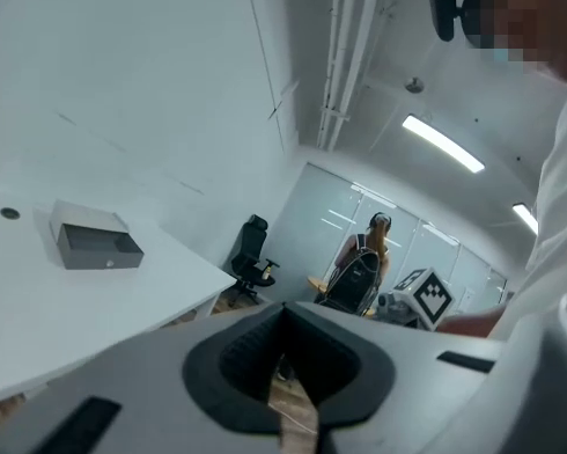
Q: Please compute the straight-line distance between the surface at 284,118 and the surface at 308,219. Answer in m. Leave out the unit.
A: 1.52
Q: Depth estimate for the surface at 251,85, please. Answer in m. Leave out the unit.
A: 1.01
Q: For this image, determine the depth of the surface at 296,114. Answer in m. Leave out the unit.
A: 2.05
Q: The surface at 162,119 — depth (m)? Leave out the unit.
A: 0.61
